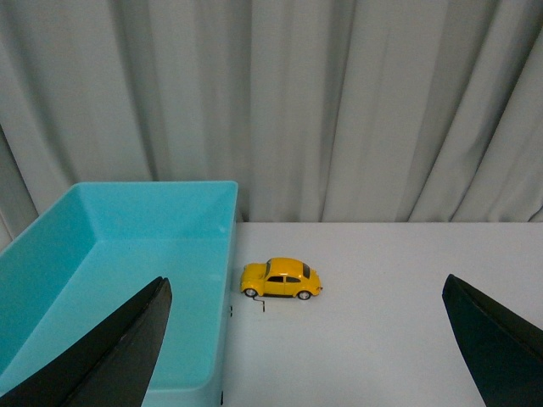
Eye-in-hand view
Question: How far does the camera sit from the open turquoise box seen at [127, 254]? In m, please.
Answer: approximately 0.517 m

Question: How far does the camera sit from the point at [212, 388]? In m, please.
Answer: approximately 0.266 m

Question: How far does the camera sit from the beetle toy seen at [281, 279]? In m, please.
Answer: approximately 0.431 m

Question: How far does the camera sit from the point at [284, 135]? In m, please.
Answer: approximately 0.506 m

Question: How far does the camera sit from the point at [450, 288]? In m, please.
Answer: approximately 0.098 m

